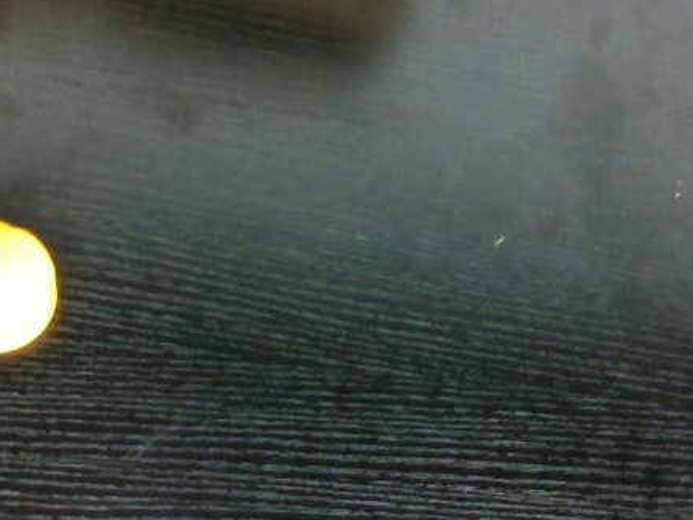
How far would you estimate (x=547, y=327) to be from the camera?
1.385 feet

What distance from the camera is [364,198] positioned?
41.1cm

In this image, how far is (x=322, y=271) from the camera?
0.400 m

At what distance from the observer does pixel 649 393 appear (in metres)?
0.429

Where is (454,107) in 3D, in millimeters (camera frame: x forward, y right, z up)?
(430, 47, 66)

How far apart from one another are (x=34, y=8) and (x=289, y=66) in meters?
0.102

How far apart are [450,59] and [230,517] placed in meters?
0.218

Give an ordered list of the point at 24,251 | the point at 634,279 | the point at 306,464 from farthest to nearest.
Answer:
the point at 634,279 > the point at 306,464 > the point at 24,251

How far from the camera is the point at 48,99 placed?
15.08 inches

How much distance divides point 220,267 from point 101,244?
4.7cm

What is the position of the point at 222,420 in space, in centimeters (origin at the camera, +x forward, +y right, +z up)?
(37.8, -4.9, -6.3)

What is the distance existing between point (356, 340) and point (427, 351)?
3.2cm

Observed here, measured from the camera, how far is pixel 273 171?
1.320 feet

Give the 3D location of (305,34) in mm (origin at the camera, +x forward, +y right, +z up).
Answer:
(417, -17, 95)

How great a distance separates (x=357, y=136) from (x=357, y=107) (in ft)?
0.041

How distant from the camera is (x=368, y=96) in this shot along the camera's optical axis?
42.0cm

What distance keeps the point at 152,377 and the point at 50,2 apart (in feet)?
0.500

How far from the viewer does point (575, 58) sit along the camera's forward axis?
451 mm

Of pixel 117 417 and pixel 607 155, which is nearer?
pixel 117 417

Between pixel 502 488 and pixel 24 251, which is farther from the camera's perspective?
pixel 502 488

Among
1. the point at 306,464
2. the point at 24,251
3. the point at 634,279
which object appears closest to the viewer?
the point at 24,251

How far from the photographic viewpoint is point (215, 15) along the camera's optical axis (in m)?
0.408

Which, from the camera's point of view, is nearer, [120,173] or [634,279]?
[120,173]
